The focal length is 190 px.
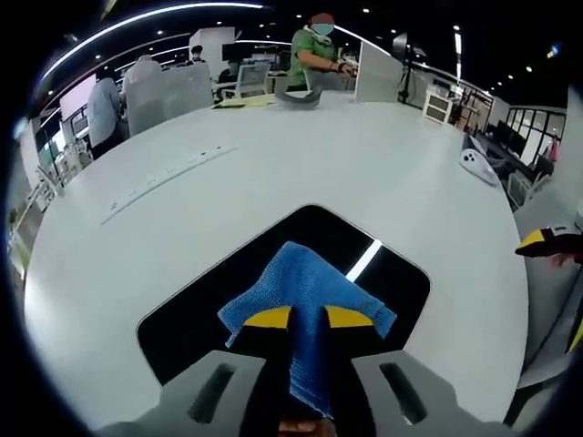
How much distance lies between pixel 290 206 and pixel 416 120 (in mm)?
932

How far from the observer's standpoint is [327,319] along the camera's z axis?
0.313 ft

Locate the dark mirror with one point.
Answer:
(191, 319)

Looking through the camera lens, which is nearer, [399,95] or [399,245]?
[399,245]

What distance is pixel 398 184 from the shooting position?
0.892 feet

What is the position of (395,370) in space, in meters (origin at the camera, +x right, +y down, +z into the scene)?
(0.034, 0.054, 0.048)

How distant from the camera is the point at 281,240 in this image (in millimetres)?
178

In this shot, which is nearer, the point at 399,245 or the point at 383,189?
the point at 399,245

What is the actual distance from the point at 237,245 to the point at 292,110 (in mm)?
557

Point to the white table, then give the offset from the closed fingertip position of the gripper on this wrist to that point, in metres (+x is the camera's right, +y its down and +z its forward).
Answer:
(301,173), offset (0.000, -0.121, 0.147)

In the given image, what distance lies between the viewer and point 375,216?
21.6cm

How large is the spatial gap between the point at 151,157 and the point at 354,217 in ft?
1.492

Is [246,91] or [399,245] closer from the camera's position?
[399,245]

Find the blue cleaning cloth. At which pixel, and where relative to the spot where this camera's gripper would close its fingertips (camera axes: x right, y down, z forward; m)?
(305, 289), offset (0.004, -0.006, -0.004)

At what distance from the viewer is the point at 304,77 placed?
1.157 meters

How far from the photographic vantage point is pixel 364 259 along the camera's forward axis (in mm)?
166

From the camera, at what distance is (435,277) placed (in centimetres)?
15.7

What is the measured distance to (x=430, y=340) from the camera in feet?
0.369

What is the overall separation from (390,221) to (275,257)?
0.146 m

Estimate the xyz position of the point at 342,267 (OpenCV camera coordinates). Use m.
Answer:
(0.034, 0.039, 0.160)
